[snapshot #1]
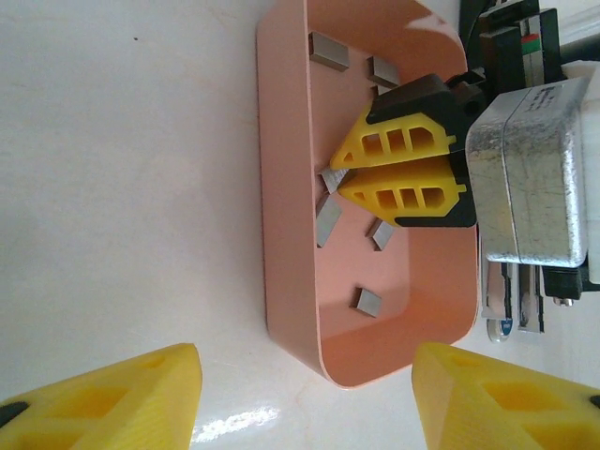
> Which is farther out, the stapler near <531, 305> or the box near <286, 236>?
the stapler
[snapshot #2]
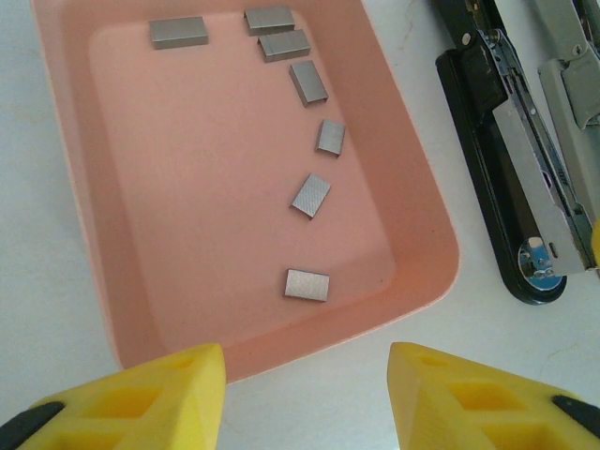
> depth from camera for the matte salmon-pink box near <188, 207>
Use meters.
0.169 m
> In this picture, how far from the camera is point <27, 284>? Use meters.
0.149 m
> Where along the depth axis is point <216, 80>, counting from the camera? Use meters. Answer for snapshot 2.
0.187 m
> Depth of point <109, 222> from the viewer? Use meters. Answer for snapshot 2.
0.141 m
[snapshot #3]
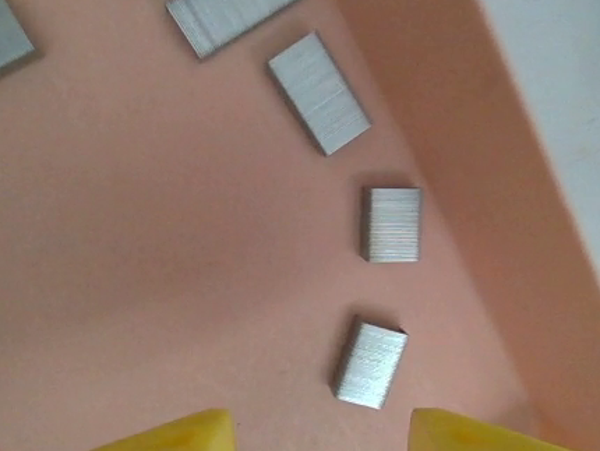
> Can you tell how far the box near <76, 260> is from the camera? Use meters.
0.119 m
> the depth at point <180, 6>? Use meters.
0.108 m
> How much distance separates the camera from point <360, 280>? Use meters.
0.130 m
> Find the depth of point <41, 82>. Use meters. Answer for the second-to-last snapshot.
0.170 m
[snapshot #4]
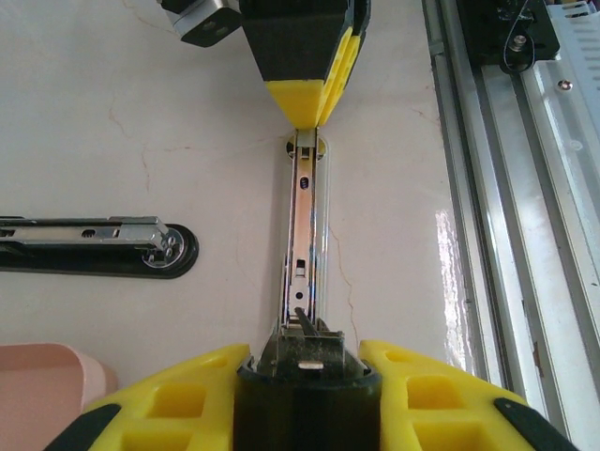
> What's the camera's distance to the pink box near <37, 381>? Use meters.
0.214 m
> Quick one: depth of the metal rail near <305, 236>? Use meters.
0.216 m
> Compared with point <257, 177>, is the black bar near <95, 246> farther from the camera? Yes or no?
no
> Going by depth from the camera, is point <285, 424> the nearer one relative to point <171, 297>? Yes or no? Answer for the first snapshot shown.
no
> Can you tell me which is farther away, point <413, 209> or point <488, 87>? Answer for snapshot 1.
point <413, 209>
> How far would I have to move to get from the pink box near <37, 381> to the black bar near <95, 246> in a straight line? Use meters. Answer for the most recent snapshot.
0.083 m
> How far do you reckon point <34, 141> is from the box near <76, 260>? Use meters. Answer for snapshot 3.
0.026 m
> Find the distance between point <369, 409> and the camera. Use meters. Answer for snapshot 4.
0.067 m
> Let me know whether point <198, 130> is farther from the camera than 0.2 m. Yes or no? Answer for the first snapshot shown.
no
